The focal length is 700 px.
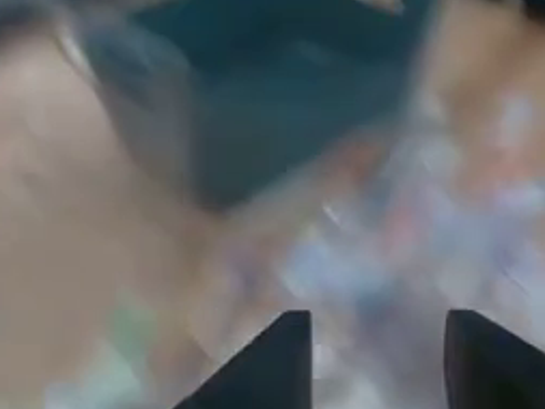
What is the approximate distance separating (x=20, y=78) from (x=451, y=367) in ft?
1.64

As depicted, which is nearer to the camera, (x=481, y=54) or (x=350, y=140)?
(x=350, y=140)

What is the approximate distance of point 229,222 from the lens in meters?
0.40

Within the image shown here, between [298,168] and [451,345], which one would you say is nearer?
[451,345]

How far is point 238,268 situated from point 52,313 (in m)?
0.10

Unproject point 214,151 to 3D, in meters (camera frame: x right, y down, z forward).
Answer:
(-0.029, -0.027, 0.358)

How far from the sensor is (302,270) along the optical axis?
1.208 feet

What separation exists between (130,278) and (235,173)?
0.263 ft

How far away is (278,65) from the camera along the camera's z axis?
518 mm

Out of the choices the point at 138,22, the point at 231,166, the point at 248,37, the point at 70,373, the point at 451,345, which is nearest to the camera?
the point at 451,345

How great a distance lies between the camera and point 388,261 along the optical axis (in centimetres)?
37.1

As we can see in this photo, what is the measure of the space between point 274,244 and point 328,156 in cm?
8.9

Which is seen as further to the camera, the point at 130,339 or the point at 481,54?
the point at 481,54

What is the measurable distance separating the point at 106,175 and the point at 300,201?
0.403ft

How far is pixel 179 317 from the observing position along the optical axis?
0.35 meters

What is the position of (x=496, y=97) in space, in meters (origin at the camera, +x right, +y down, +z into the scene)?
(0.163, -0.077, 0.497)

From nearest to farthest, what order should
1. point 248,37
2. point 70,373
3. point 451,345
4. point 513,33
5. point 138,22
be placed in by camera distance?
point 451,345 → point 70,373 → point 138,22 → point 248,37 → point 513,33

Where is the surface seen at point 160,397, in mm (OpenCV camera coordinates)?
(-49, 85, 311)

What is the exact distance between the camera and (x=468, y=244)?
38.1cm

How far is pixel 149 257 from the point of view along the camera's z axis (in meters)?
0.38

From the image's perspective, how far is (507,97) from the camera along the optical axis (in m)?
0.50

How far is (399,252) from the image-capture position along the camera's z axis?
37.5 cm

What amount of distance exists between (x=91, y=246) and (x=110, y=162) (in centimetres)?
7.6
